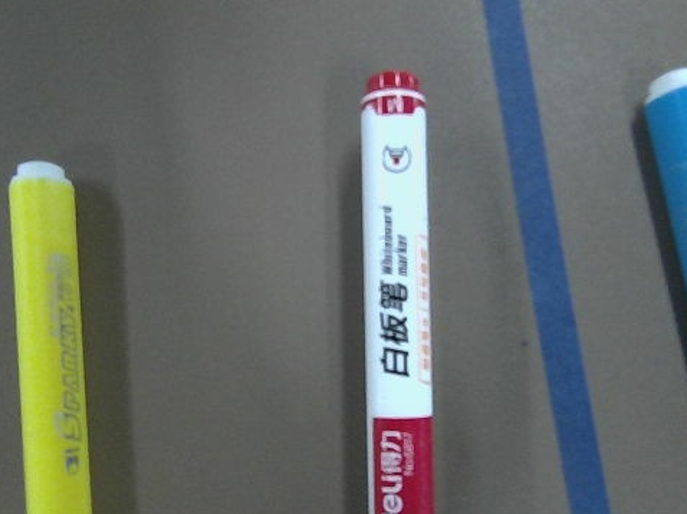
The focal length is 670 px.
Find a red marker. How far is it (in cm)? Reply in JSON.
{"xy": [394, 167], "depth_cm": 14.8}
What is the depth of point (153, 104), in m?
0.18
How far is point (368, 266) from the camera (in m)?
0.15
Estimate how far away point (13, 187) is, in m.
0.17
